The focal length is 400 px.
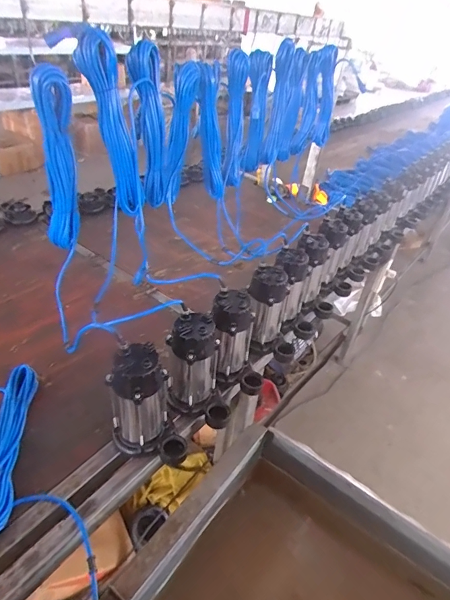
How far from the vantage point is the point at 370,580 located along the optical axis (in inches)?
32.13

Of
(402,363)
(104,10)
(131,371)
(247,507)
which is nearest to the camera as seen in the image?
(131,371)

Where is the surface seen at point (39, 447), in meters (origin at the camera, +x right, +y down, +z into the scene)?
(-0.385, 0.305, 0.825)

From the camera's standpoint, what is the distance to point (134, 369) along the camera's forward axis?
695 millimetres

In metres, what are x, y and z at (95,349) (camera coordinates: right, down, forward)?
(-0.341, 0.131, 1.052)

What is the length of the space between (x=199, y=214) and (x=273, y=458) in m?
1.12

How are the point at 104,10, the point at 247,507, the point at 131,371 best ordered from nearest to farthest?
1. the point at 131,371
2. the point at 104,10
3. the point at 247,507

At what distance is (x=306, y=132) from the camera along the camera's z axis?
1.48 meters

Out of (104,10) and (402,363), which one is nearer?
(104,10)

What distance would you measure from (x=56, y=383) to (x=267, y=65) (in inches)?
40.00

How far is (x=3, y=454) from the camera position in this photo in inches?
28.97

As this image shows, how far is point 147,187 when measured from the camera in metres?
0.97

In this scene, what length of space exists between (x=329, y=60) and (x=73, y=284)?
3.764ft

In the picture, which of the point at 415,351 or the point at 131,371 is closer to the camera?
the point at 131,371

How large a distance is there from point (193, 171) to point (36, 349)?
4.188 ft

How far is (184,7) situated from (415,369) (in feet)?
6.51

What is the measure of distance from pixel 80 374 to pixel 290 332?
1.932ft

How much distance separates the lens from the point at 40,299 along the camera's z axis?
113.7 cm

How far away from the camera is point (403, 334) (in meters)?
2.44

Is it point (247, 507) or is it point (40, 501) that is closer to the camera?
point (40, 501)

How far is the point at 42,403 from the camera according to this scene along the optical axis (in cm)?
91.3

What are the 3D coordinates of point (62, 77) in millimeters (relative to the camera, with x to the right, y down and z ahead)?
(-280, -382, 685)

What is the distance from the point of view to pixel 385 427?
6.024 feet
